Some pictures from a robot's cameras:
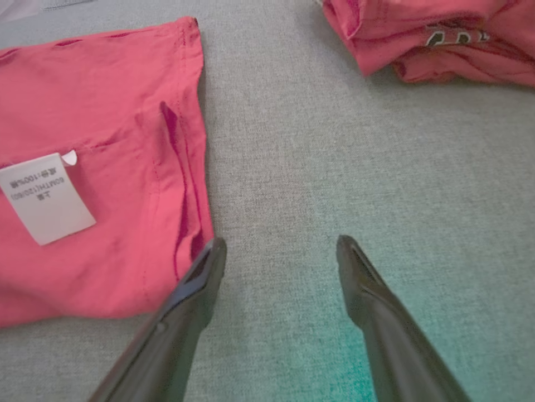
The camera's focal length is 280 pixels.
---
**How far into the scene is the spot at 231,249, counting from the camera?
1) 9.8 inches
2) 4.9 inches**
2

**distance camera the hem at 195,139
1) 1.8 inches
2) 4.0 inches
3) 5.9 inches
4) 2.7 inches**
3

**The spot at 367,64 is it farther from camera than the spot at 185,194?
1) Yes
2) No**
1

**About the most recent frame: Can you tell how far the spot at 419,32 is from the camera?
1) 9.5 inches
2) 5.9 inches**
2

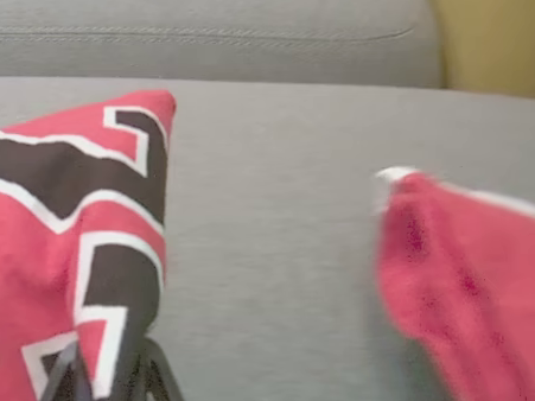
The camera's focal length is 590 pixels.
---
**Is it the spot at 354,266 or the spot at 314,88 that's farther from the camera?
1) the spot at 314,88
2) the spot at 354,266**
1

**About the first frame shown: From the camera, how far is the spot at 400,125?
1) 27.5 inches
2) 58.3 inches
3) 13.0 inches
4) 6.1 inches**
4

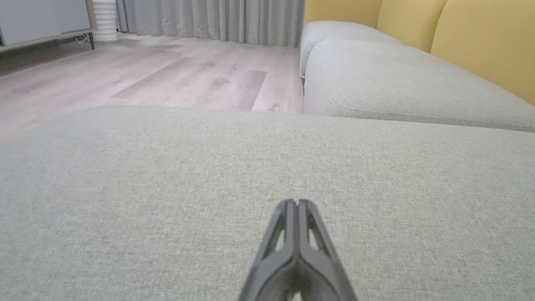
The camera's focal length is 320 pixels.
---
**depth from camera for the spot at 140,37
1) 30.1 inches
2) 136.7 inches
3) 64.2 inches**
2

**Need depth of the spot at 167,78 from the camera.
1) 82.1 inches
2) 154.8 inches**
1

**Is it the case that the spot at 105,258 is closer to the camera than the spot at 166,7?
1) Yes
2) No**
1

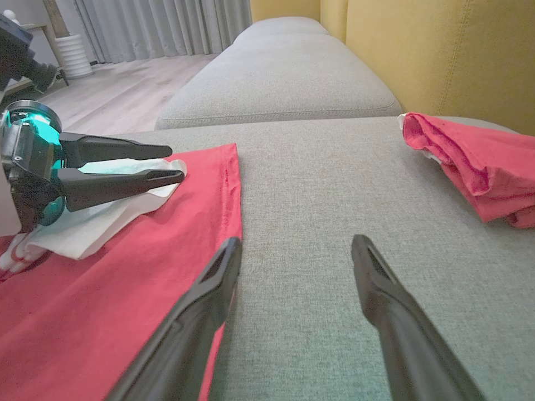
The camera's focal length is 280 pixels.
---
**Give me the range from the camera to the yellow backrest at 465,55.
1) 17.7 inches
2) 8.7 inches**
1

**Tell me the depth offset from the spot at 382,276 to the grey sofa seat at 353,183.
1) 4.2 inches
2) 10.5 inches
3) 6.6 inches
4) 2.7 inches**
3

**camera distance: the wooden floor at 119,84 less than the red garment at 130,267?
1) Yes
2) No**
2

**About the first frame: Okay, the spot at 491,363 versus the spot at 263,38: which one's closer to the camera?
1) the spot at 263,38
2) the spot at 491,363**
2

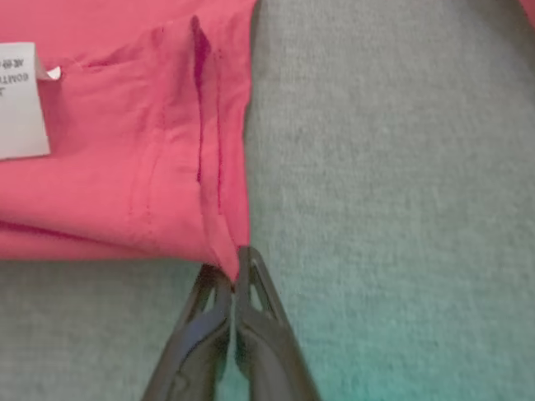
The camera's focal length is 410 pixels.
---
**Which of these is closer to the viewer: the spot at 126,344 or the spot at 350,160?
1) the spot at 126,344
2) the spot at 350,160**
1

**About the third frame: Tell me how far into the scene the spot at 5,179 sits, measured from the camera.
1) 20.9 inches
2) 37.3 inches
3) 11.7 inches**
3

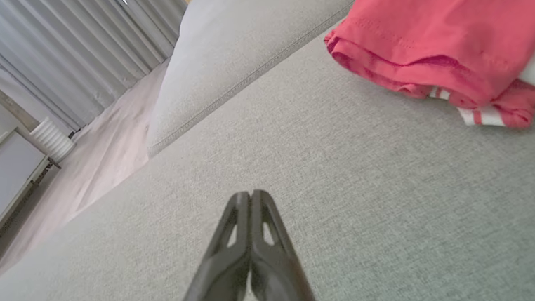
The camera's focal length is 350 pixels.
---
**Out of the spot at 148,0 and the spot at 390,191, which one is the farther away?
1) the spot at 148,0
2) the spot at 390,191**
1

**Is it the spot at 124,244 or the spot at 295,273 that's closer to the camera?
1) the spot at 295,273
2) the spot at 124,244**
1

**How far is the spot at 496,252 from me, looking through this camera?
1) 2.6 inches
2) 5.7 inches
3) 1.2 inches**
2

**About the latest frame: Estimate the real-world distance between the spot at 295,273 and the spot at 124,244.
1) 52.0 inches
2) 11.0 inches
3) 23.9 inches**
2

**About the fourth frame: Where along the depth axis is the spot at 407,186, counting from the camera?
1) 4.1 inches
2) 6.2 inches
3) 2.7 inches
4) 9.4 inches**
4

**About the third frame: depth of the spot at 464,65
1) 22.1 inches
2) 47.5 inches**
2

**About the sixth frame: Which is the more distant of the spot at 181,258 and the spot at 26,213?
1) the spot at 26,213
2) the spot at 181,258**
1

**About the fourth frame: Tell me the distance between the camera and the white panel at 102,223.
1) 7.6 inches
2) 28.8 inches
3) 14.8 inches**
1

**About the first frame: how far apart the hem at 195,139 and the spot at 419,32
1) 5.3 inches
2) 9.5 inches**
1

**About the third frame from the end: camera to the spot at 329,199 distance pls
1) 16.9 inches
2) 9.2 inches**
2

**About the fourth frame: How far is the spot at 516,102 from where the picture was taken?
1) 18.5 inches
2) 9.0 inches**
1

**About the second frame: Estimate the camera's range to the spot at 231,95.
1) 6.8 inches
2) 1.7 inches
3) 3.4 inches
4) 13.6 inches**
4

